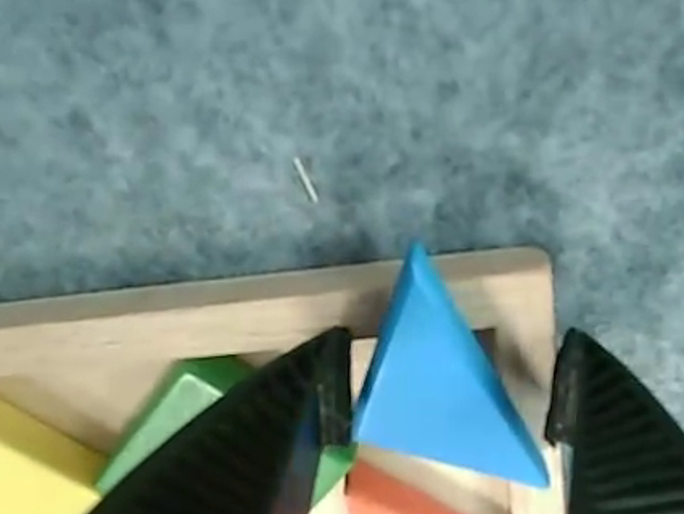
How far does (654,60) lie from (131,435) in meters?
0.11

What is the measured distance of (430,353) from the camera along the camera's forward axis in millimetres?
110

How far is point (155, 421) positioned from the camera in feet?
0.43

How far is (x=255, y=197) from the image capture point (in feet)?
0.39

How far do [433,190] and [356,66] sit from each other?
0.02m

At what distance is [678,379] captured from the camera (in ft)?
0.42

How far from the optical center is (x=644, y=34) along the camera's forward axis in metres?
0.10

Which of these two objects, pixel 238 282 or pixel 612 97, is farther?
pixel 238 282

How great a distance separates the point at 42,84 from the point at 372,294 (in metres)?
0.06

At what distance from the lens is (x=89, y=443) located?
14.5cm

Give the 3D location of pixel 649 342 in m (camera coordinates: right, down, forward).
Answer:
(0.054, 0.015, 0.124)

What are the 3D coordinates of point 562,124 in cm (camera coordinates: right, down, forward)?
(3.3, -2.0, 10.7)

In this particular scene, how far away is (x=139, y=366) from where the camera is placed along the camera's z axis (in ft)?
0.44

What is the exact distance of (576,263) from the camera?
0.12 metres

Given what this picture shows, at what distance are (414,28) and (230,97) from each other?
0.03 metres

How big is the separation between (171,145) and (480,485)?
8.5cm

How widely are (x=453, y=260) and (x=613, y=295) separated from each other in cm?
2.9

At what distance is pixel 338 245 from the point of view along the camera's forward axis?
0.12 m

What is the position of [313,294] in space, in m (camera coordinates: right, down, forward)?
(-0.005, 0.006, 0.118)
